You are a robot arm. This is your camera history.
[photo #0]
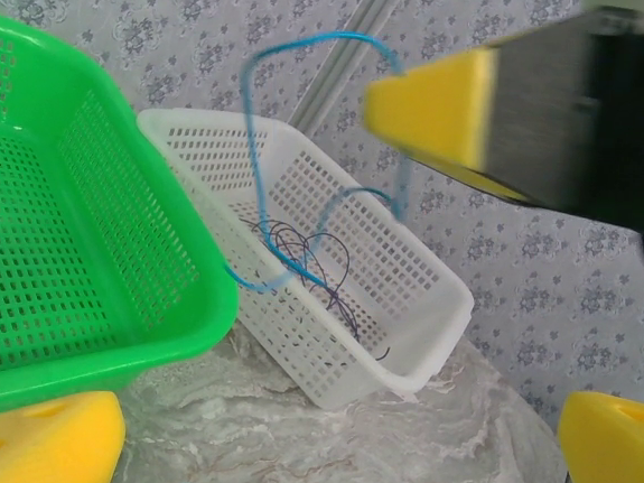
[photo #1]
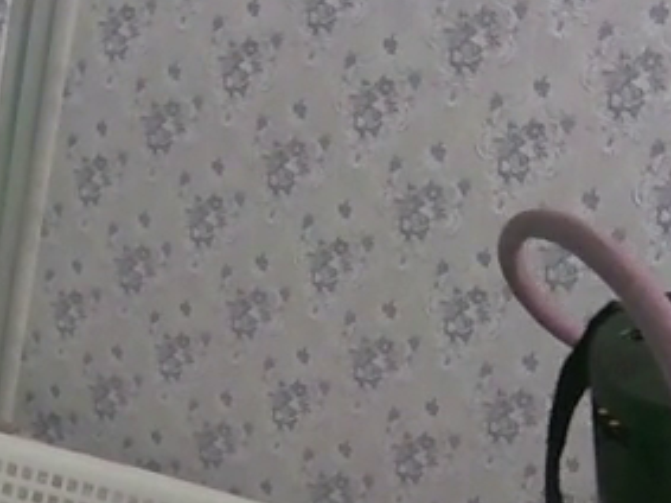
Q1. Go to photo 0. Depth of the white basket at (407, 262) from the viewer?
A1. Roughly 555 mm from the viewpoint.

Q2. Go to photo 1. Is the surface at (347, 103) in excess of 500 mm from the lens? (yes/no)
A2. Yes

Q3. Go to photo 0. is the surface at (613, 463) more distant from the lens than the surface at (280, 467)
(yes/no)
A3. No

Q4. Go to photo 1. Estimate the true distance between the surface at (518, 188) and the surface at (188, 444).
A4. 372 mm

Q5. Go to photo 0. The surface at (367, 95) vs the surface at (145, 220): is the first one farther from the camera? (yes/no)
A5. No

